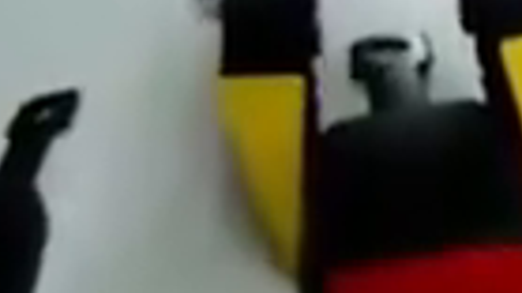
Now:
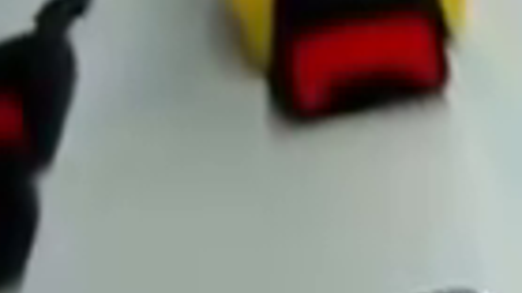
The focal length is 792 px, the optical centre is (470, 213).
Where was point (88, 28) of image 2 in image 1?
[71, 148]
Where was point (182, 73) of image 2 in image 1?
[187, 243]
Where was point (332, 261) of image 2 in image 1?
out of view
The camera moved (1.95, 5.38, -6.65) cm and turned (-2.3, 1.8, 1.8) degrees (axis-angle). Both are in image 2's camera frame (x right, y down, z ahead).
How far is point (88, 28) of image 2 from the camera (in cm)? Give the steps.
Same point in image 1: (71, 148)
Lens distortion: too large to triangulate
Depth by eye ~ 31.0 cm
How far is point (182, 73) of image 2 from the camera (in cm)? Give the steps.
Same point in image 1: (187, 243)
Lens distortion: too large to triangulate
Depth by eye ~ 26.8 cm
